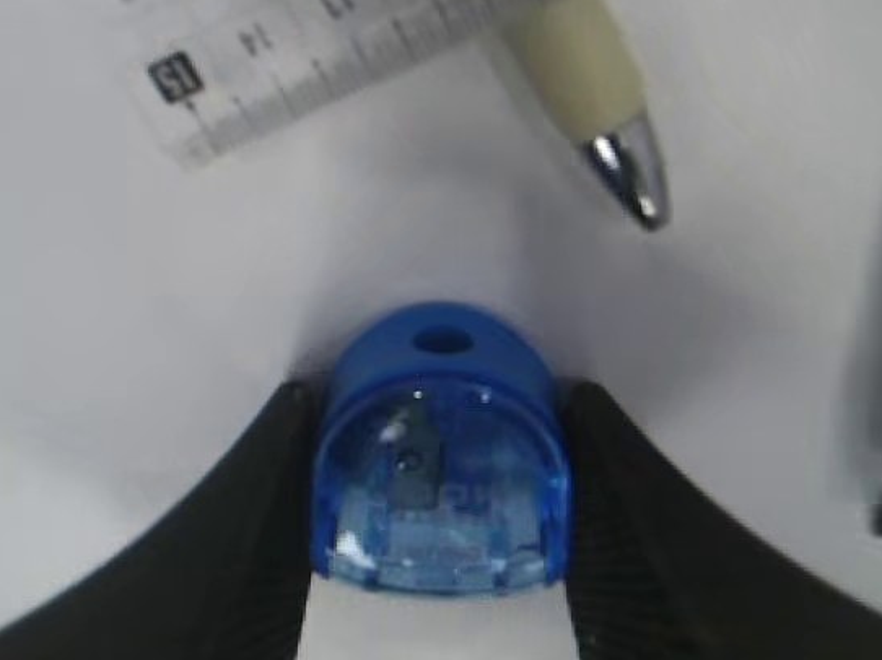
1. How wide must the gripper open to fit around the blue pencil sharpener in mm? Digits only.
31
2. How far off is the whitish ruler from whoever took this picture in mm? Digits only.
89
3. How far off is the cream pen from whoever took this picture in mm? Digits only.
91
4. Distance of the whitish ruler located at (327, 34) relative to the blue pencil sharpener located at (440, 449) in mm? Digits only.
53
